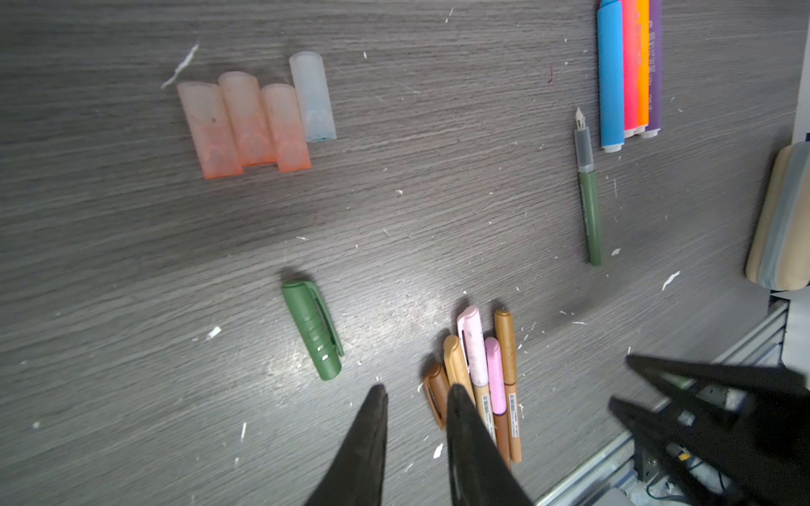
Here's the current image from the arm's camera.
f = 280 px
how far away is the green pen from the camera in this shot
The depth is 23.7 cm.
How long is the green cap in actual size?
I'd say 5.7 cm.
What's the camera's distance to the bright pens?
About 21.9 cm from the camera.
